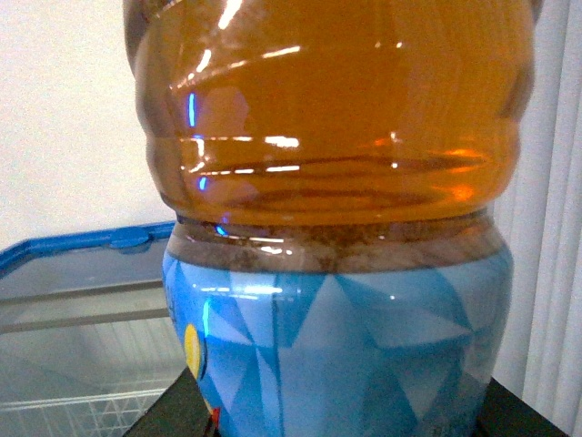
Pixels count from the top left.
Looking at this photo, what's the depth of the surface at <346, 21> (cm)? 7.3 centimeters
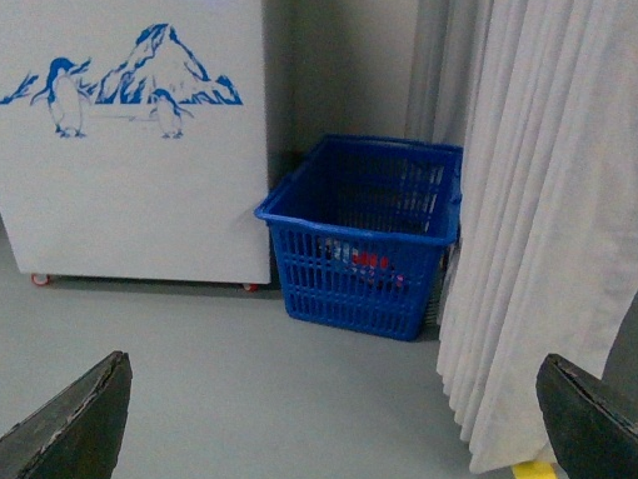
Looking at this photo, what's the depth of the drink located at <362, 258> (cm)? 85.5 centimeters
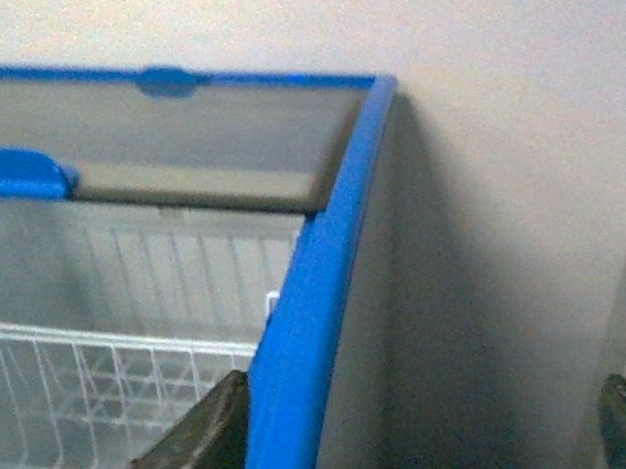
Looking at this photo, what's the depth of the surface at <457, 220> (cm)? 72.6 centimeters
